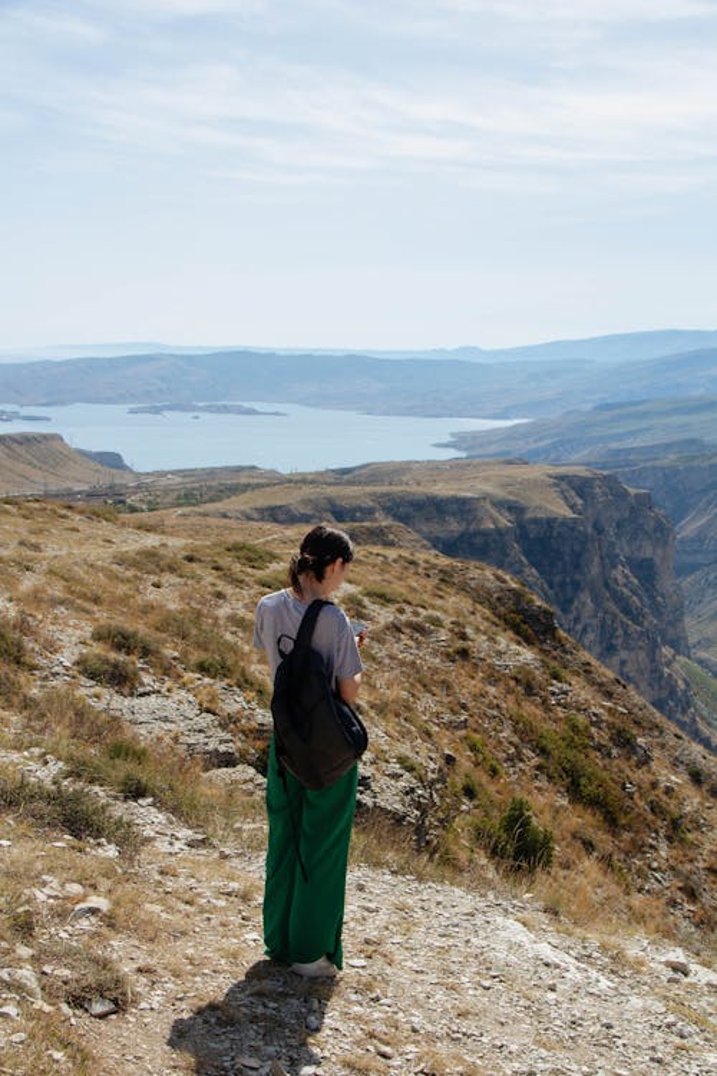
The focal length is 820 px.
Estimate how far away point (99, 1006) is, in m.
4.447
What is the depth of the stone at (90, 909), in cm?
546.1
